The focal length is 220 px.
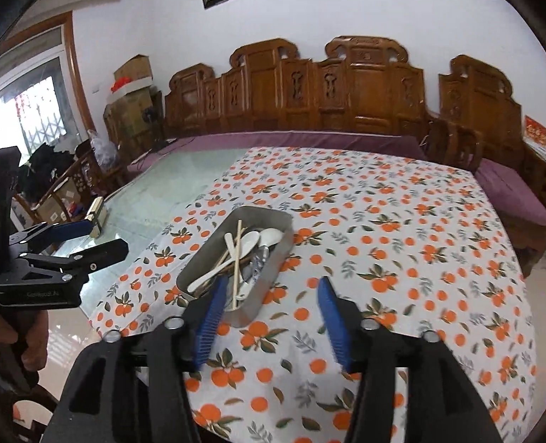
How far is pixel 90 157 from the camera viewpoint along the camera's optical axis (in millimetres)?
1026

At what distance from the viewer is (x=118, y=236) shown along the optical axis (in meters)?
0.524

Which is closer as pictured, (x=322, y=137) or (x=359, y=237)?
(x=359, y=237)

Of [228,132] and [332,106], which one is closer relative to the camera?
[332,106]

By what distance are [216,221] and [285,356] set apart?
33.9cm

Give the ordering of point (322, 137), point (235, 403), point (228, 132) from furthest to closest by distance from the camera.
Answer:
point (228, 132) → point (322, 137) → point (235, 403)

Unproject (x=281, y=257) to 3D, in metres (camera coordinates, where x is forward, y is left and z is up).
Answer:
(0.354, -0.013, -0.059)

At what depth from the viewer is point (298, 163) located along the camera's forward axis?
0.665m

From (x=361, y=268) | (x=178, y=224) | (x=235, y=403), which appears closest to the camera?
(x=235, y=403)

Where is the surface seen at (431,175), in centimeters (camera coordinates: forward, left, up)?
(52.6, -48.3, 14.5)

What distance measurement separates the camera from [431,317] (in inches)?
9.28

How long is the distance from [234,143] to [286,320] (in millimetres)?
1234

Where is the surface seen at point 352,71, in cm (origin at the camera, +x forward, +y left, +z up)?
(103.7, -48.5, 92.0)

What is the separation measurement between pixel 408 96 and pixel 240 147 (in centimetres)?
107.7

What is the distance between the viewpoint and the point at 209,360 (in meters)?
0.247

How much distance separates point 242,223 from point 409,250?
1.085ft

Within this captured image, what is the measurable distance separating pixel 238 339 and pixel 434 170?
27.99 inches

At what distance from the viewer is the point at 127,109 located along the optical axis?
1466 millimetres

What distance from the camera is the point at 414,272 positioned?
303 mm

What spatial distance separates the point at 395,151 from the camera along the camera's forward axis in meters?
0.927

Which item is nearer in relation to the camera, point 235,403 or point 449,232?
point 235,403

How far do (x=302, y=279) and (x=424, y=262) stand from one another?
0.222m

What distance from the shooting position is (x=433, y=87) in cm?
87.4
